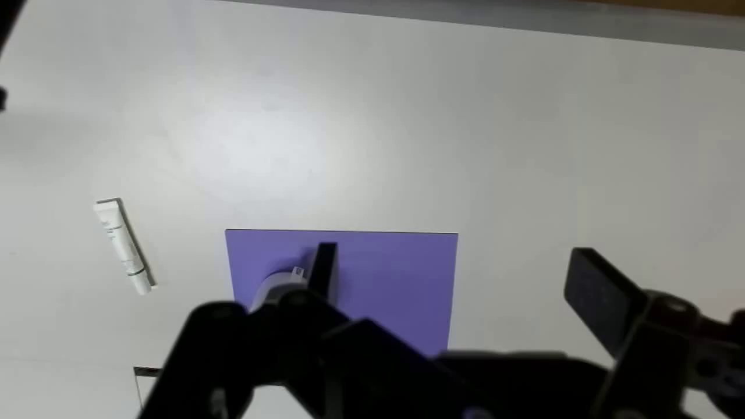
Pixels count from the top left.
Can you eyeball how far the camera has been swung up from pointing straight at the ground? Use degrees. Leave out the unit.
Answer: 25
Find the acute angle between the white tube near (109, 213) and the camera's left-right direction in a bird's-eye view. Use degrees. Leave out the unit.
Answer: 80
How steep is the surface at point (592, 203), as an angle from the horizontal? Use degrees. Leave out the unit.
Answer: 0
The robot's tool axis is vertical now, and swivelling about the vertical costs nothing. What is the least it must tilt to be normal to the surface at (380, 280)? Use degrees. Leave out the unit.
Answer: 0
